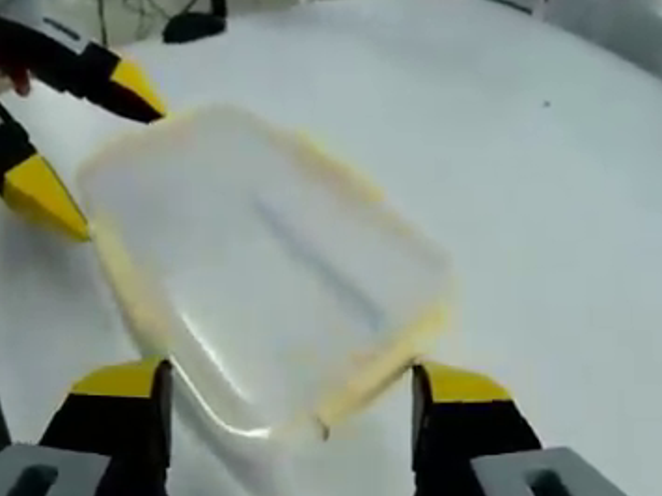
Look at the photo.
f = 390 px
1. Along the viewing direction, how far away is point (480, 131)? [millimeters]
Approx. 354 mm
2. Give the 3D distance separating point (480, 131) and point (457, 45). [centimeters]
Approx. 27.5 cm
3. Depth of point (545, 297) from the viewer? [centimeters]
Approx. 22.7 cm
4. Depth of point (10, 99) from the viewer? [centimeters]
Approx. 36.2 cm
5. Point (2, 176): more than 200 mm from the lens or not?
Nope
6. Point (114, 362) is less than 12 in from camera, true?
Yep
